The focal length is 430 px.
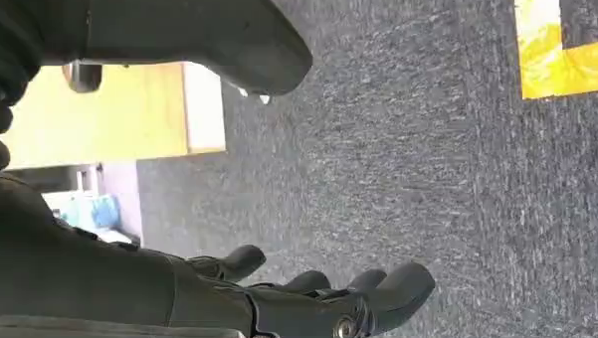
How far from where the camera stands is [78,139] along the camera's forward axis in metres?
1.250

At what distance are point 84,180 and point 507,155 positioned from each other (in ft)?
13.208

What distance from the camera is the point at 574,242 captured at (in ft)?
1.799

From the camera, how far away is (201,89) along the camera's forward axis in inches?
54.89

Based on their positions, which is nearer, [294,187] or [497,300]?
[497,300]

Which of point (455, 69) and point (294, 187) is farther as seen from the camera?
point (294, 187)

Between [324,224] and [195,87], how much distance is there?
0.676 metres

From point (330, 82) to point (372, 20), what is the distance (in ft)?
0.559

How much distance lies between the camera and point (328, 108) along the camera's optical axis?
95.2 centimetres

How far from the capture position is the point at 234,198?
1.370 meters

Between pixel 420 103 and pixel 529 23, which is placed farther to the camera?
pixel 420 103

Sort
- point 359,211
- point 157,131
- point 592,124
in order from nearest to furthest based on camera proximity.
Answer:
point 592,124
point 359,211
point 157,131

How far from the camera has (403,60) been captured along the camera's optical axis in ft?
2.507

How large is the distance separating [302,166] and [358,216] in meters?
0.221

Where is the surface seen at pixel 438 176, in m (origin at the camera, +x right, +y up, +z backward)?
(0.235, -0.012, -0.721)

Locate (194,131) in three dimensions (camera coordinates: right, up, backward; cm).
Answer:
(-33.6, 12.1, -139.8)

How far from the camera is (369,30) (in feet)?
2.711

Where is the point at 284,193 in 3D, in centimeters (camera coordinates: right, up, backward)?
(-3.8, -6.3, -112.6)

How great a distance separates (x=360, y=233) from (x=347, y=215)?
5.1cm

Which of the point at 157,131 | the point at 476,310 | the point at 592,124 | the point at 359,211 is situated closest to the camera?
the point at 592,124

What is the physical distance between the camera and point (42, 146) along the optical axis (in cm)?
121.2

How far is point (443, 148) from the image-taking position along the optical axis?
70.9 centimetres

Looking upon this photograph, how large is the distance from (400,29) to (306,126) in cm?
34.2
